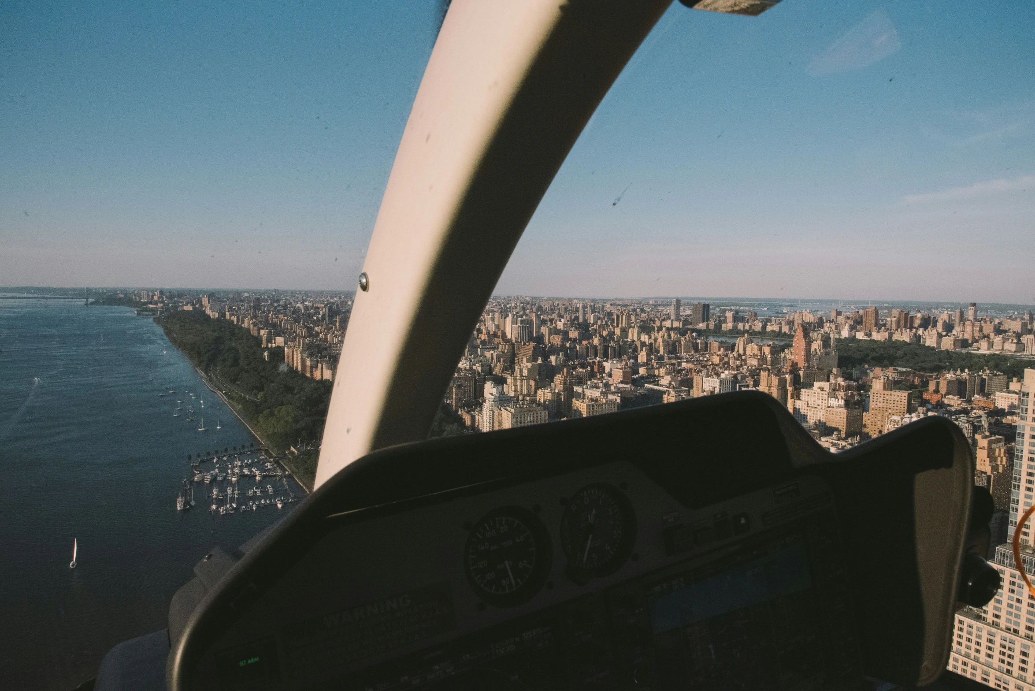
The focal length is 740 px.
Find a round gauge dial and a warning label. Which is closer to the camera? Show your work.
Round gauge dial: pixel (507, 557), depth ≈ 58.4 cm
Warning label: pixel (369, 629), depth ≈ 52.0 cm
Compare the depths: 52.0 < 58.4
Closer: warning label
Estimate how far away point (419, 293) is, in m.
0.682
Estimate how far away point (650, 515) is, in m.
0.650
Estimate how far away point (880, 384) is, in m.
0.836
